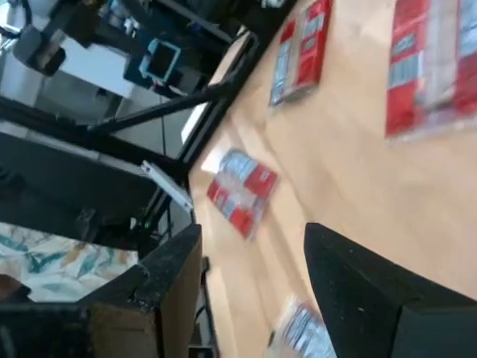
Operator: Could you check whether the gripper is right or left of the barcode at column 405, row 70 in this image?
(A) right (B) left
Robot: (B) left
Operator: For the red popcorn bag at column 456, row 83 to reach the location of the barcode at column 405, row 70, what distances along the camera's left/right, up/down and forward/back are needed?
(A) left by 16 millimeters, then down by 26 millimeters, then forward by 44 millimeters (B) left by 16 millimeters, then up by 26 millimeters, then forward by 44 millimeters
Robot: (B) left by 16 millimeters, then up by 26 millimeters, then forward by 44 millimeters
